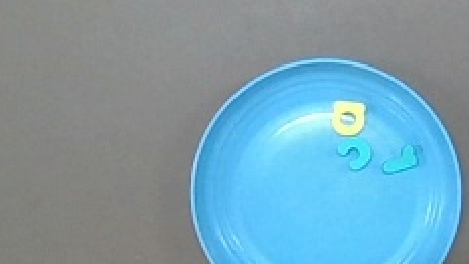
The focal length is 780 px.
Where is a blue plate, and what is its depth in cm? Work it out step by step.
Position in the image: (325, 200)
Edge pixels: (192, 194), (459, 194)
Size in the image = 459 - 192 = 267 px
True size: about 19.6 cm
Distance from the camera = focal length * true size / size in the image = 780 * 19.6 / 267 = 57.3 cm
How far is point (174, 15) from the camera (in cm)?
57.7
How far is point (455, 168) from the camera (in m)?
0.565
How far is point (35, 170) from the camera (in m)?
0.592
